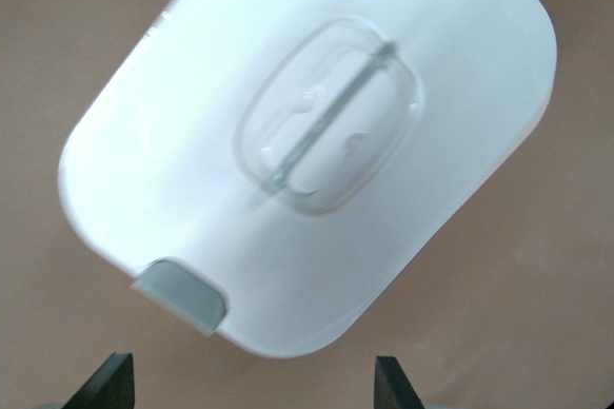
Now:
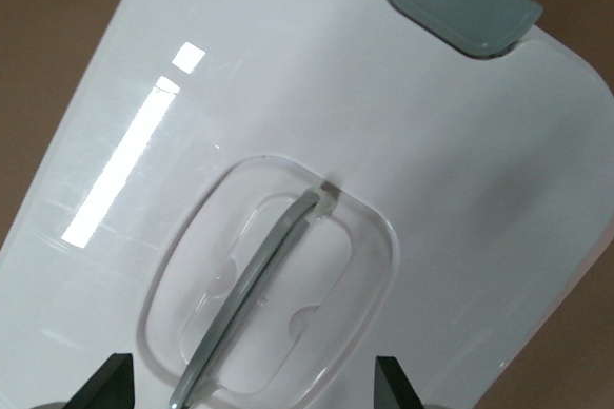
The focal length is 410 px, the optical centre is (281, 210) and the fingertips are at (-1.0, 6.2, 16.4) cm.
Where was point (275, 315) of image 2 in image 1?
[338, 135]
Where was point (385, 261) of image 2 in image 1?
[413, 113]
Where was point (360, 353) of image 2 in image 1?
[382, 175]
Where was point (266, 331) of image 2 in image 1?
[329, 146]
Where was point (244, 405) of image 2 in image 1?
[300, 200]
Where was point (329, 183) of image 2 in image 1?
[390, 49]
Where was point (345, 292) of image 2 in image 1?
[384, 129]
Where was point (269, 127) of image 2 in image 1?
out of view
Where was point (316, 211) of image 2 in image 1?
[379, 65]
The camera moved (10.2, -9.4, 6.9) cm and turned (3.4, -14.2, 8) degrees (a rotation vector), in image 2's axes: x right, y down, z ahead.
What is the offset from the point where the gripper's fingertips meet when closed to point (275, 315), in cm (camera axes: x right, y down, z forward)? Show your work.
Match in image 1: (338, 135)
Lens distortion: small
With the camera's turn undone = (338, 135) rotated by (-3.4, 14.2, -8) degrees = (436, 141)
Disparity in y = 141 - 315 = -174 px
Pixels from centre = 141 - 210 = -69 px
Depth = (focal length * move down - pixels from centre * move ahead) / disparity = (410 * (-9.4) - (-69) * 6.9) / (-174) = (-3854 - (-476.1)) / (-174) = -3377.9 / (-174) = 19.4 cm
Right of the camera = (x - centre x) * depth / focal length = (275 - 281) * 19.4 / 410 = -0.3 cm
Down from the camera = (y - centre y) * depth / focal length = (315 - 210) * 19.4 / 410 = 5.0 cm
From the fingertips = (right, down, depth) - fingertips = (-0.3, 5.0, 19.4) - (-1.0, 6.2, 16.4) = (0.7, -1.2, 3.0) cm
Is that point where the fingertips would close? no
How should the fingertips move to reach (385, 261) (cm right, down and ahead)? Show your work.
Match in image 1: (413, 113)
Lens distortion: small
With the camera's turn undone = (413, 113) rotated by (-3.4, 14.2, -8) degrees = (519, 102)
Disparity in y = 102 - 261 = -159 px
Pixels from centre = 102 - 210 = -108 px
Depth = (focal length * move down - pixels from centre * move ahead) / disparity = (410 * (-9.4) - (-108) * 6.9) / (-159) = (-3854 - (-745.2)) / (-159) = -3108.8 / (-159) = 19.6 cm
Right of the camera = (x - centre x) * depth / focal length = (385 - 281) * 19.6 / 410 = 5.0 cm
Down from the camera = (y - centre y) * depth / focal length = (261 - 210) * 19.6 / 410 = 2.4 cm
From the fingertips = (right, down, depth) - fingertips = (5.0, 2.4, 19.6) - (-1.0, 6.2, 16.4) = (6.0, -3.8, 3.2) cm
Is that point where the fingertips would close? no
